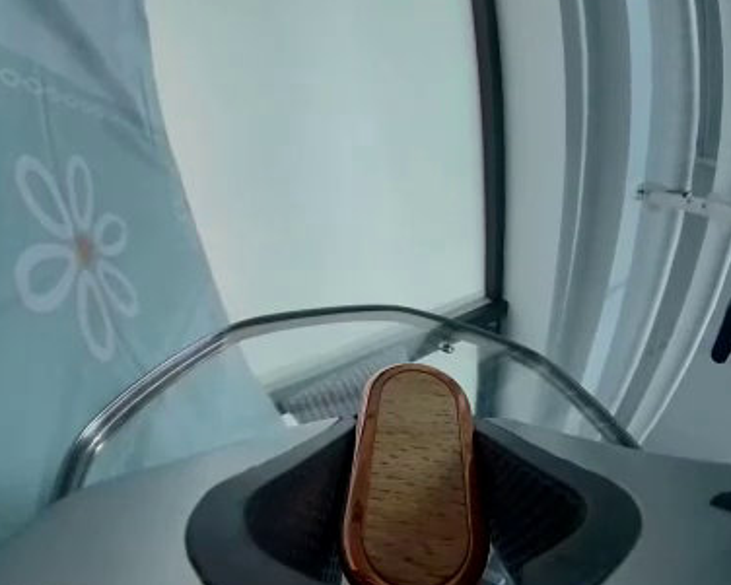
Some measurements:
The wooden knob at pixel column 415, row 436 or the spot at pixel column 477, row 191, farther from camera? spot at pixel column 477, row 191
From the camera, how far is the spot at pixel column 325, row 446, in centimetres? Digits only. 8.6
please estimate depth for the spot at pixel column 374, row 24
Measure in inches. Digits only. 28.8
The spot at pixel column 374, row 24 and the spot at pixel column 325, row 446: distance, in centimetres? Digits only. 110.8
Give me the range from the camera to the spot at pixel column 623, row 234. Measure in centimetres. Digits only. 82.8
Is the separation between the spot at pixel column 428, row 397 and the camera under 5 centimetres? no
